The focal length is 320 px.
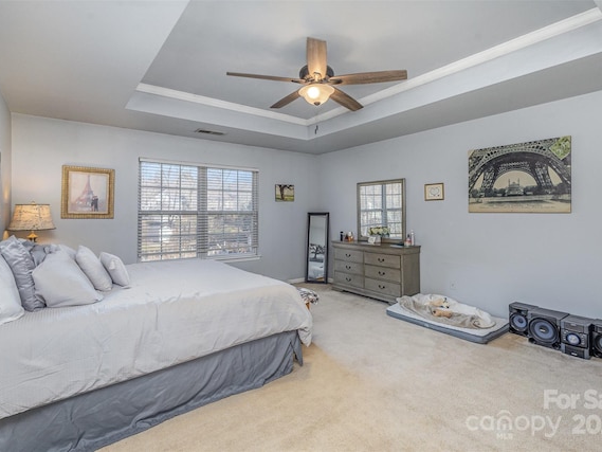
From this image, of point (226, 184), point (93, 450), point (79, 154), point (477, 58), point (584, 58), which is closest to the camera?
point (93, 450)

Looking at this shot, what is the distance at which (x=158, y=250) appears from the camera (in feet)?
15.5

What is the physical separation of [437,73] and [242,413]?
3436mm

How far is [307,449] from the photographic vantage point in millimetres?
1729

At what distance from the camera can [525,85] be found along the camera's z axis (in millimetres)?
2821

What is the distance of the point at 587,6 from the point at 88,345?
3.86 m

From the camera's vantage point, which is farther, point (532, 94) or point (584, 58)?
point (532, 94)

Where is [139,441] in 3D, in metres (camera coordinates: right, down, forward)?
(-0.90, 1.21, 1.83)

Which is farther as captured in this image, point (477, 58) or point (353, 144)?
point (353, 144)

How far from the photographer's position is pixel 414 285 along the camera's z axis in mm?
4450

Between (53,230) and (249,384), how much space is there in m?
3.29

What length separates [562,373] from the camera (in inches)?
97.1

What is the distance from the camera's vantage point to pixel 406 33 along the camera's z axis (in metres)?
2.54

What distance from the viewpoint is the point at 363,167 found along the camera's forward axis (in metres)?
5.36

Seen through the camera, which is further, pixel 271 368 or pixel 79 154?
pixel 79 154

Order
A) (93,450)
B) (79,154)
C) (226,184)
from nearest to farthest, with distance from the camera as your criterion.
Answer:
1. (93,450)
2. (79,154)
3. (226,184)

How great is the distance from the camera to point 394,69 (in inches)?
123

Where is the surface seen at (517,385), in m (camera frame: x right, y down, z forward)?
(1.61, 1.19, 2.30)

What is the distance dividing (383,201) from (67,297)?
13.7 feet

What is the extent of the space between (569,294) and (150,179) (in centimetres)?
527

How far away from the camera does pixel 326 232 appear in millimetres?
5899

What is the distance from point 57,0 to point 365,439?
3004 mm

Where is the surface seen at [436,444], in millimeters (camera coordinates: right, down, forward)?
(755, 1211, 1742)
